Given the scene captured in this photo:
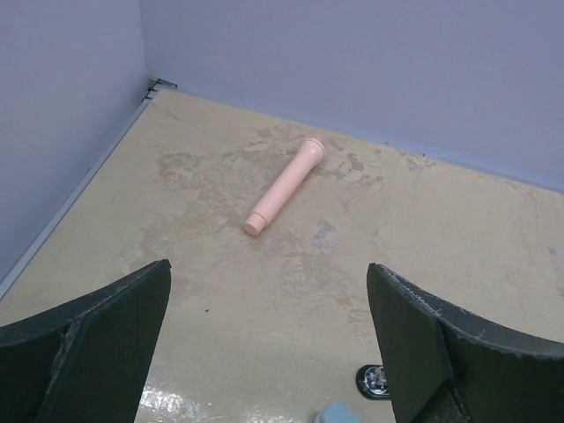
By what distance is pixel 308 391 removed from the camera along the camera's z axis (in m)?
0.373

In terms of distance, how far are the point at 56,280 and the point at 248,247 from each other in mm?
231

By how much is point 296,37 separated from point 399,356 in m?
0.602

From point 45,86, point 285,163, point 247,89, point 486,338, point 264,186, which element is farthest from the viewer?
point 247,89

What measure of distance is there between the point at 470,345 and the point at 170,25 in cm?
70.0

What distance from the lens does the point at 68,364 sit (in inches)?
3.03

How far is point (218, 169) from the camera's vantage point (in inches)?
21.97

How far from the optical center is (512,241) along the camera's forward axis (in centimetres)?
59.5

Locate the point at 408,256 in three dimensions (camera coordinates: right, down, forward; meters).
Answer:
(0.185, 0.065, 0.524)

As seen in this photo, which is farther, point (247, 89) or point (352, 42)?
point (247, 89)

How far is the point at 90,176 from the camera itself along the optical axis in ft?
1.686

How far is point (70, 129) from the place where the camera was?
49.0cm

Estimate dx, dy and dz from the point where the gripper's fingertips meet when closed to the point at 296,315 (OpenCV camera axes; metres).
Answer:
(0.019, 0.101, 0.278)

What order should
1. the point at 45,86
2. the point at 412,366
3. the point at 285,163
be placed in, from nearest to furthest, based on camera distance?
the point at 412,366
the point at 45,86
the point at 285,163

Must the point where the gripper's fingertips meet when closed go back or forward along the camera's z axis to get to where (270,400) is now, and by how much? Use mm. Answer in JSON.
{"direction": "forward", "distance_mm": 211}

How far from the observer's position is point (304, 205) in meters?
0.546

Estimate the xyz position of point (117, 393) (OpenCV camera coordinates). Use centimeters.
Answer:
(-5.0, 5.3, 10.0)

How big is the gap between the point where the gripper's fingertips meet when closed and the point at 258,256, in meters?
0.325

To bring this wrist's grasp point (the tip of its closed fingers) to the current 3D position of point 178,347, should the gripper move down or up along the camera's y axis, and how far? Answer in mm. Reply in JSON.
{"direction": "down", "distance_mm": 121}

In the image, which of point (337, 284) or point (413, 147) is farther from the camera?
point (413, 147)

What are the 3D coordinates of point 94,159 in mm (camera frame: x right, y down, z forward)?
(-322, -91, 569)

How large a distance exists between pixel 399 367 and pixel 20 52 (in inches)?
18.89

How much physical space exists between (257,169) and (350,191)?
162mm

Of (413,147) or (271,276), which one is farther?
(413,147)

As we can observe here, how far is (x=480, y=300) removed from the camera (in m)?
0.497

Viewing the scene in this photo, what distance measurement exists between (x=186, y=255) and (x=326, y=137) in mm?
370

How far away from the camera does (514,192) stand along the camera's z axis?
2.255ft
